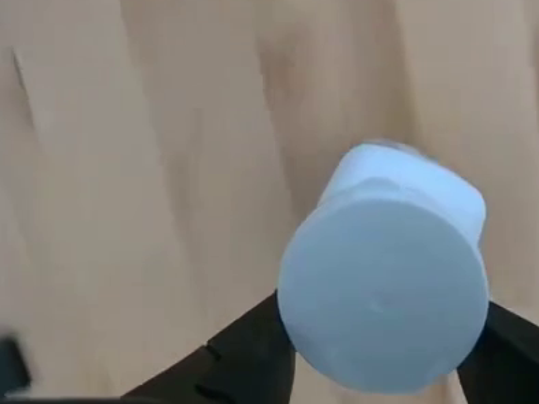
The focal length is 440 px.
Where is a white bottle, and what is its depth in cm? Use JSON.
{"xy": [383, 282], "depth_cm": 7.9}
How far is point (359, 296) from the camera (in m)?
0.08
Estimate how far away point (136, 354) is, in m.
0.18
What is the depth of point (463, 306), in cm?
7.9
